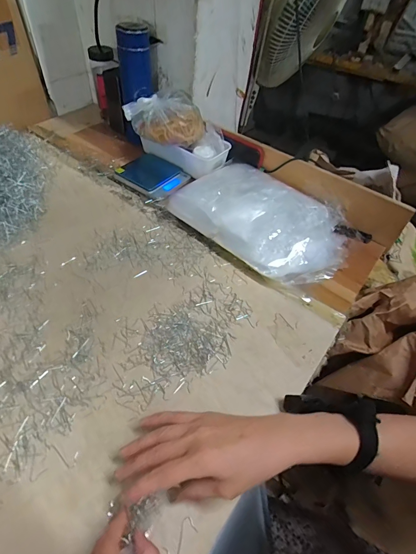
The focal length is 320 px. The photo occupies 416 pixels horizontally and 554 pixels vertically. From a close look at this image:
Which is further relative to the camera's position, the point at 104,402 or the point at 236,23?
the point at 236,23

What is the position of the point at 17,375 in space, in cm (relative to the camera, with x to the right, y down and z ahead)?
(-23.0, 11.9, 38.8)

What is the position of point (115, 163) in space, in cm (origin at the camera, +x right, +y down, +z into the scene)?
(-19.7, -24.1, 68.6)

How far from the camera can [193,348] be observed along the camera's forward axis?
43.2cm

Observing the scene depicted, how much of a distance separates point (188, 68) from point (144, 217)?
0.311 metres

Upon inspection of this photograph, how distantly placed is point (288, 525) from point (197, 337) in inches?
12.06

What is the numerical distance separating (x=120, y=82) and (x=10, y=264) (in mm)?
445

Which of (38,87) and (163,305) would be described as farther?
(38,87)

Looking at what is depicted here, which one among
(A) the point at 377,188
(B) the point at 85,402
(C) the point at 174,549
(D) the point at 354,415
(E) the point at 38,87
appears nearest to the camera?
(C) the point at 174,549

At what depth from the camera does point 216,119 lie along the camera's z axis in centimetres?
76.4

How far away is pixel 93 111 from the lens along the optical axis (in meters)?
0.825

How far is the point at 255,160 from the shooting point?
64.5 centimetres

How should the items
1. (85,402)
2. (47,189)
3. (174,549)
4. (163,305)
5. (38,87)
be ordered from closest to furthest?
(174,549), (85,402), (163,305), (47,189), (38,87)

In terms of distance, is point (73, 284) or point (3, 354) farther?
point (73, 284)

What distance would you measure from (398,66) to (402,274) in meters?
1.226

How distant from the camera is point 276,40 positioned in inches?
33.35

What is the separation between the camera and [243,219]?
541mm

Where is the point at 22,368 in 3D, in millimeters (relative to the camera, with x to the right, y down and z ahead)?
(-227, 112, 395)

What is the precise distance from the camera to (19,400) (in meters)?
0.371

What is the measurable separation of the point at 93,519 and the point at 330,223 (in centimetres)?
52.9

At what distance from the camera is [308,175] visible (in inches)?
23.66

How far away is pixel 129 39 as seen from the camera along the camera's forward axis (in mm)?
599

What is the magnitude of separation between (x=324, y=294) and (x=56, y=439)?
0.411 metres
